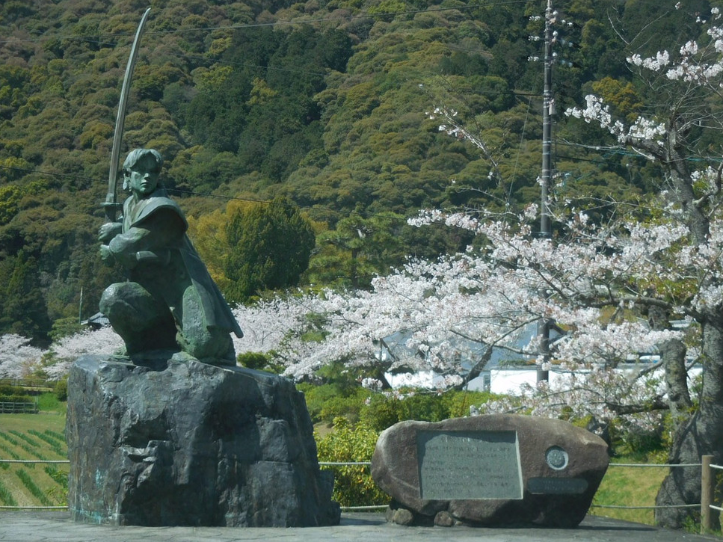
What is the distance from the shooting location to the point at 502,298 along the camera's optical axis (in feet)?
36.4

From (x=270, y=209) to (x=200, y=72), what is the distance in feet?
77.7

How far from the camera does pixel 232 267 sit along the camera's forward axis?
131 ft

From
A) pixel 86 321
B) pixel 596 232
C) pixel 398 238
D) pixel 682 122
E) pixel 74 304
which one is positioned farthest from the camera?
pixel 74 304

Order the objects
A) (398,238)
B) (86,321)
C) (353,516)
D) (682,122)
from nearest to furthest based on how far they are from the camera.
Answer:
1. (353,516)
2. (682,122)
3. (398,238)
4. (86,321)

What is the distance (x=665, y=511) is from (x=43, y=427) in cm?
2364

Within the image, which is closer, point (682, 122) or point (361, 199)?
point (682, 122)

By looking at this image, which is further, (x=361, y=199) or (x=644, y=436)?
(x=361, y=199)

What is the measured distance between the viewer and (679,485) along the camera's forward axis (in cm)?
939

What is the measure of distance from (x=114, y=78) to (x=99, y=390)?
5440 cm

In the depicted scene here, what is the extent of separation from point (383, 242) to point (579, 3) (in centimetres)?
2202

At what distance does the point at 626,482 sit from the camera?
14.7 meters

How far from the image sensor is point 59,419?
3347 cm

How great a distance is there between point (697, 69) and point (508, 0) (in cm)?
4721

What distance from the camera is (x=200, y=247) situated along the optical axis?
44107 mm

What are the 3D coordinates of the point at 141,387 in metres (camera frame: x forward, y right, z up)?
(6.86, -1.70, -0.90)

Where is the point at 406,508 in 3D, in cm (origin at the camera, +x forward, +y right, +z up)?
(757, 38, -202)

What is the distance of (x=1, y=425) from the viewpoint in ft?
95.1

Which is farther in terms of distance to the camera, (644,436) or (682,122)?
(644,436)

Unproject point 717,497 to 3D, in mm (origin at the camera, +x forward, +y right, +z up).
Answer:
(8982, 3574, -2275)

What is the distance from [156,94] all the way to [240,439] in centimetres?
5469

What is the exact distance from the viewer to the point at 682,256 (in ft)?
30.6

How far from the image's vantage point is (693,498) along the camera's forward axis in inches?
366
